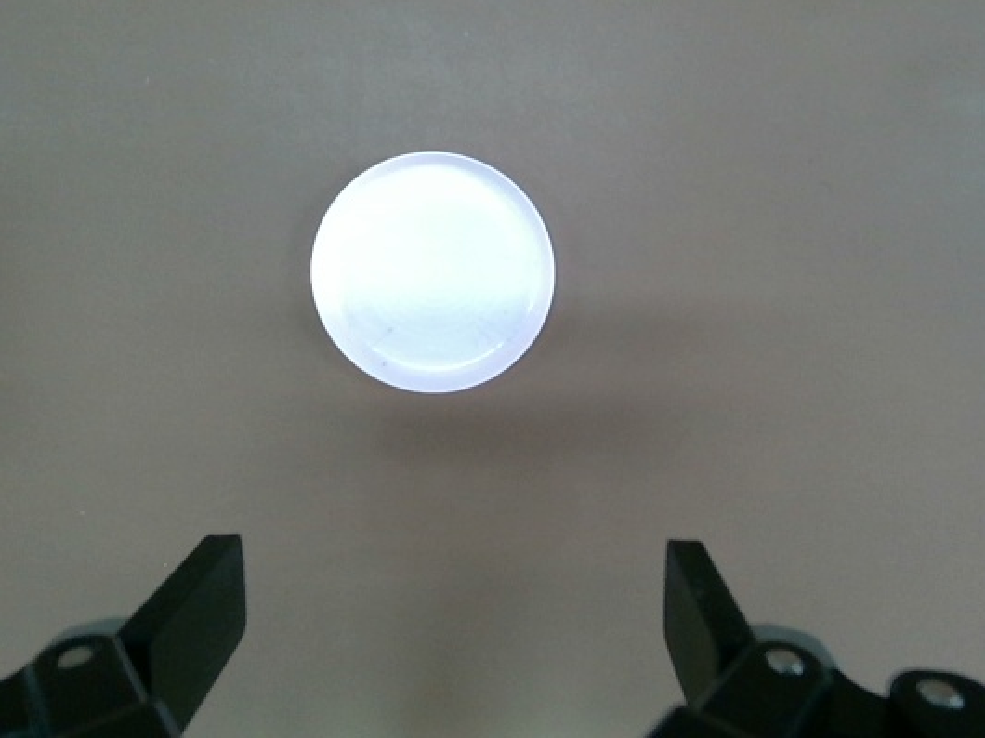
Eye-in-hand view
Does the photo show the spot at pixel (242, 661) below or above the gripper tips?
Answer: below
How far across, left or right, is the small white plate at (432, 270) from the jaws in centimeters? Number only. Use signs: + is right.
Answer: -4.5
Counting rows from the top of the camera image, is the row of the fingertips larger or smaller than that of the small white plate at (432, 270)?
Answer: larger
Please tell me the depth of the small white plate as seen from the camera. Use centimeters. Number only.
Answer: 56.2
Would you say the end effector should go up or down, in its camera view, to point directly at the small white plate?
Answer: up
